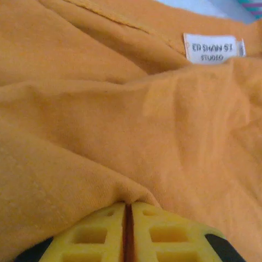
**Does the ray from the fingers go within 0.56 inches of the tee at (x=118, y=125)? Yes or no?**
No.

**How far is the tee at (x=118, y=125) in front of your fingers, counting only the gripper's forward direction? (Unit: inches)**
0.9 inches.

